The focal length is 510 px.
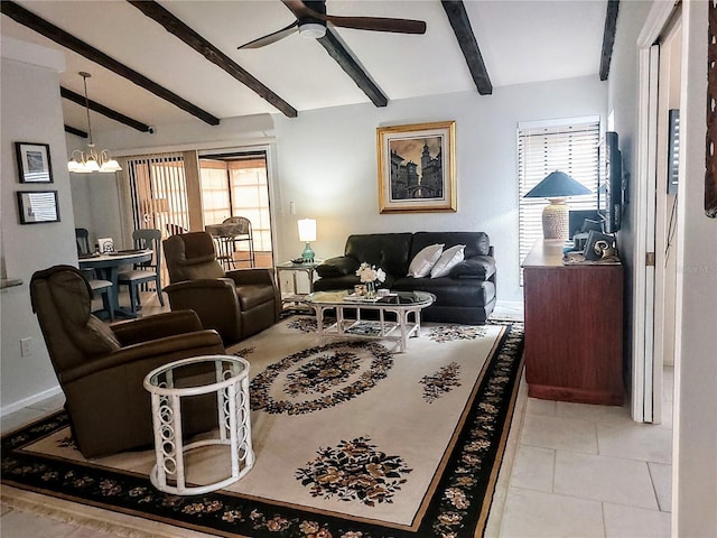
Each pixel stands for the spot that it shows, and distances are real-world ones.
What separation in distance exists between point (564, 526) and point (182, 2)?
4.69 metres

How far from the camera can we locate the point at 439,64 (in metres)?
5.21

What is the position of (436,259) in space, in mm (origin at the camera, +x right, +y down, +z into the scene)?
(839, -103, 5457)

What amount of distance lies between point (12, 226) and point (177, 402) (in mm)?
2211

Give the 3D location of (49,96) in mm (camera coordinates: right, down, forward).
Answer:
(-2294, -1278, 3762)

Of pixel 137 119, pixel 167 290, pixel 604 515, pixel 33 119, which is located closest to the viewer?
pixel 604 515

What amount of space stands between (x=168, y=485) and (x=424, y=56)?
14.5 ft

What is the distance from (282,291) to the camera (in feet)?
23.5

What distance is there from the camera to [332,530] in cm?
199

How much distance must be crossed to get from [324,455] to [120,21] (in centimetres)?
444

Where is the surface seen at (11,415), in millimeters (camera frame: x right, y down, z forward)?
(-2313, 975, 3377)

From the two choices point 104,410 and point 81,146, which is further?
point 81,146

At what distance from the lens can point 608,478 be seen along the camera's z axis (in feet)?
7.40

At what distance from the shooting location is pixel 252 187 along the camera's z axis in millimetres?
9992

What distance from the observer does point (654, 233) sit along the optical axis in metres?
2.67

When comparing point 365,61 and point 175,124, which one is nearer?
point 365,61

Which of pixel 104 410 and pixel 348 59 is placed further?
pixel 348 59

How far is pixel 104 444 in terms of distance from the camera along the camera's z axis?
260cm

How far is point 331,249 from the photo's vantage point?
6738 millimetres

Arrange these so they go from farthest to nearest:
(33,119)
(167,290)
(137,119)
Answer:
1. (137,119)
2. (167,290)
3. (33,119)

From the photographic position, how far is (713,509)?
103cm

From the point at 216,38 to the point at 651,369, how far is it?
15.2 ft

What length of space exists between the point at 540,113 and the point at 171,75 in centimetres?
418
